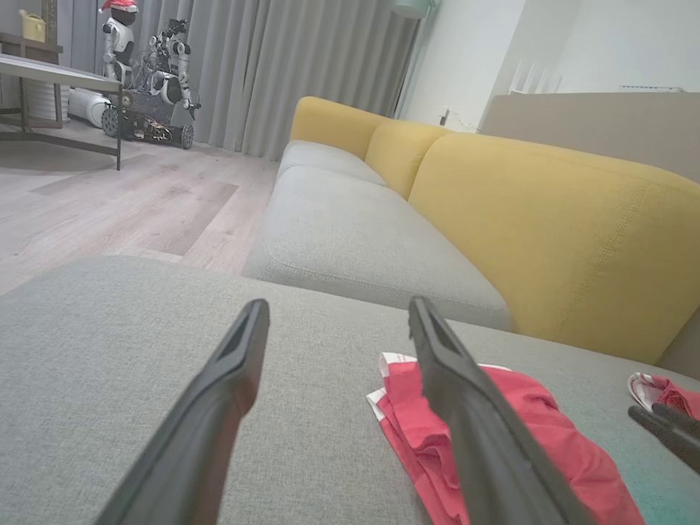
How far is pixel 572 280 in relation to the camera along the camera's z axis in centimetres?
70.5

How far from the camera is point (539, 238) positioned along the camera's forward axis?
804 millimetres

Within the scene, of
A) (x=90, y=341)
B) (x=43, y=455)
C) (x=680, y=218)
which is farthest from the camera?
(x=680, y=218)

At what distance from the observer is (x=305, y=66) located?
11.086 feet

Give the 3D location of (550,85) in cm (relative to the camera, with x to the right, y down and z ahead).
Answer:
(98.0, -86.5, 178.4)

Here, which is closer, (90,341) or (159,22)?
(90,341)

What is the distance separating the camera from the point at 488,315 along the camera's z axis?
29.00 inches

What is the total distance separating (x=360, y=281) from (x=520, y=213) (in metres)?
0.480

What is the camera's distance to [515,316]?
810 mm

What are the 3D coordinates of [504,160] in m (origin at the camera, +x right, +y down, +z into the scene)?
(0.440, -0.291, 1.039)

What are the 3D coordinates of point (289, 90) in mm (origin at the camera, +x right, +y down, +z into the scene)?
(-574, -1639, 3438)

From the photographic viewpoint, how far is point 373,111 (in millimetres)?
3602

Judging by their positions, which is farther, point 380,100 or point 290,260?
point 380,100

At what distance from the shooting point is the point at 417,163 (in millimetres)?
1718

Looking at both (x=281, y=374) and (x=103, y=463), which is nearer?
(x=103, y=463)

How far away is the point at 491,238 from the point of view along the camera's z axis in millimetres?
973

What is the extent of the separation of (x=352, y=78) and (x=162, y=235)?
2.781 m

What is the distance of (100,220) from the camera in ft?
4.365

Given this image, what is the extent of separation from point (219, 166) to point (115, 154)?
0.898 meters

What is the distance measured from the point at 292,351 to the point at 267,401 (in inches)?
2.88

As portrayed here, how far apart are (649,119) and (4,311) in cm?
137.1

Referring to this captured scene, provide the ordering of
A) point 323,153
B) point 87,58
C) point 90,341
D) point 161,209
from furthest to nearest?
1. point 87,58
2. point 323,153
3. point 161,209
4. point 90,341

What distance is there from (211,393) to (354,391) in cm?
26.5
